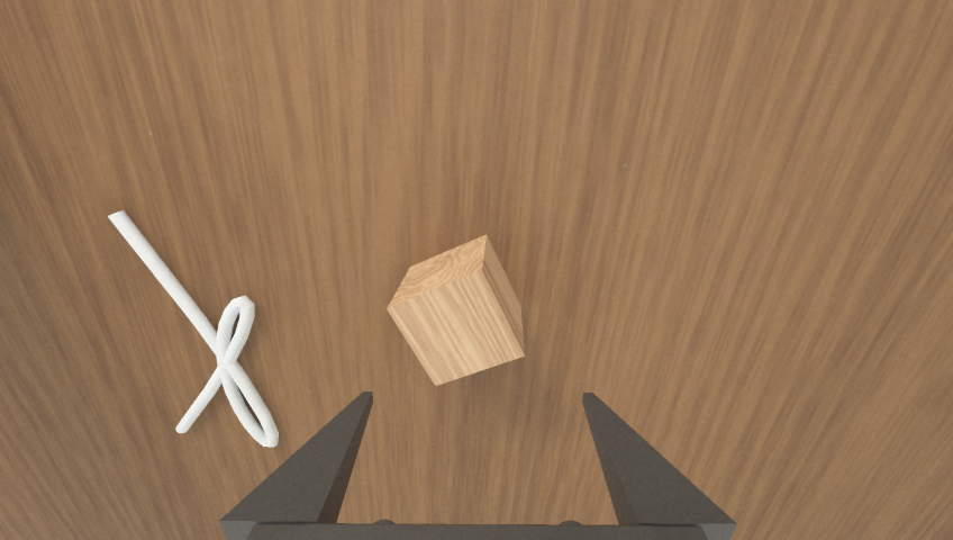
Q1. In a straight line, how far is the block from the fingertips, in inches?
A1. 1.2 inches

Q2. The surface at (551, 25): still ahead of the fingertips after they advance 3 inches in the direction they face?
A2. No

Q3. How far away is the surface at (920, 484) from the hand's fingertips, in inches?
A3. 10.3 inches

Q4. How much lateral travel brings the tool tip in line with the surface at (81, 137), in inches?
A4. 6.4 inches left

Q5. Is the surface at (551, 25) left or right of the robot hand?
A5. Right

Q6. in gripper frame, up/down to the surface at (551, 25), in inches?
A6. 4.2 inches up

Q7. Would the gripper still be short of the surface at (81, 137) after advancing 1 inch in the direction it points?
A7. Yes

